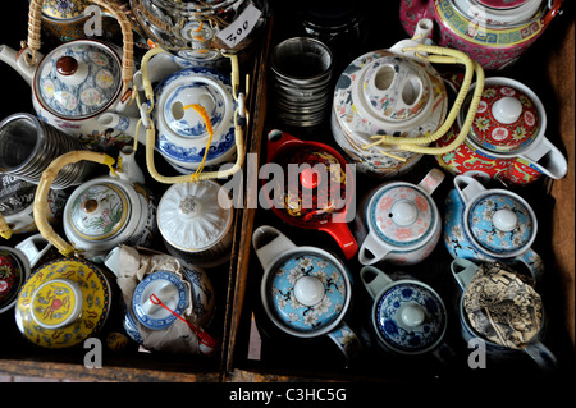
Taking depth into account, the red lacquered teapot at [311, 187] and the teapot at [397, 104] are 5 in apart.
Taking depth into account, the spot at pixel [177, 128] and the spot at pixel [558, 284] are 18 in apart.
Relative to the camera, the spot at pixel [177, 128] sits at a depth of 20 in.
Looking through the camera, the red lacquered teapot at [311, 187] is about 20 in away.
The estimated depth of the teapot at [397, 104] from the camera is 18 in.
